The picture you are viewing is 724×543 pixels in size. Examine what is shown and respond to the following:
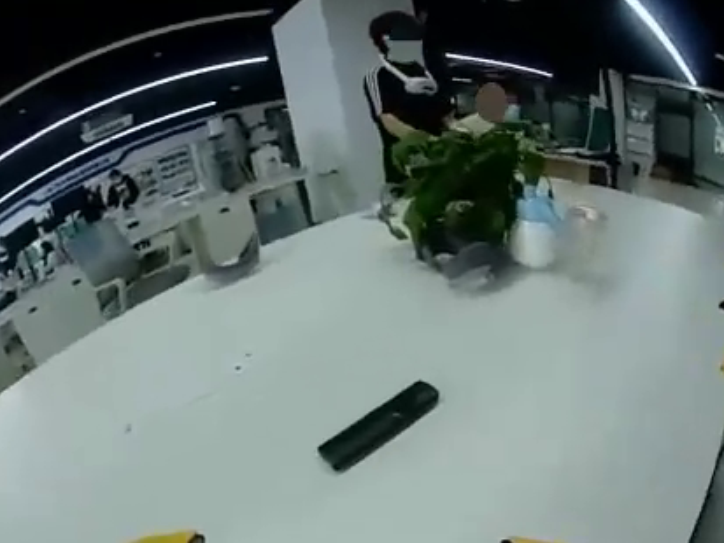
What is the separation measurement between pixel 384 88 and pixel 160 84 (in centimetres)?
425.0

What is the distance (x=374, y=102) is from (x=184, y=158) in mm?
4022

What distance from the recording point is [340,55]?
254.5cm

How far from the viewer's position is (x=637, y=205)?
3.485 ft

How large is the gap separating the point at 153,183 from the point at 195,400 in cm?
488.8

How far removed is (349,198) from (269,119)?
2713 mm

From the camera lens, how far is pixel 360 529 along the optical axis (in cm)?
26.8

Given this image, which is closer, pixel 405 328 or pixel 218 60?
pixel 405 328

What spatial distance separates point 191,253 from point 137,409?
2.21 meters

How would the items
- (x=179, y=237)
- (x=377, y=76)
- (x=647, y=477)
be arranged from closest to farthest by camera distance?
(x=647, y=477) < (x=377, y=76) < (x=179, y=237)

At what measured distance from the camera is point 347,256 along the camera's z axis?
897 mm

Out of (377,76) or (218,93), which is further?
(218,93)

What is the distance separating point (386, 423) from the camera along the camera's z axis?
1.233ft

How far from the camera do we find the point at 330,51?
252.5 cm

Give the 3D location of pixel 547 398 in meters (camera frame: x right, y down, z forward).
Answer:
(0.219, 0.137, 0.374)

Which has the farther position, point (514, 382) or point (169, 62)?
point (169, 62)

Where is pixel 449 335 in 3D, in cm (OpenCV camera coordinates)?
(12.9, 9.1, 52.6)

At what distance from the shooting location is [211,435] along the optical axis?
0.41 m

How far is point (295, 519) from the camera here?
28.6 cm

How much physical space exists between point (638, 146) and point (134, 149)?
673.2cm

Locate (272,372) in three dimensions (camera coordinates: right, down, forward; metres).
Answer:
(-0.131, 0.145, 0.516)

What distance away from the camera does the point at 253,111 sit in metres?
4.82

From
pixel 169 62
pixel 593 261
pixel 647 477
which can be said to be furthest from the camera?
pixel 169 62
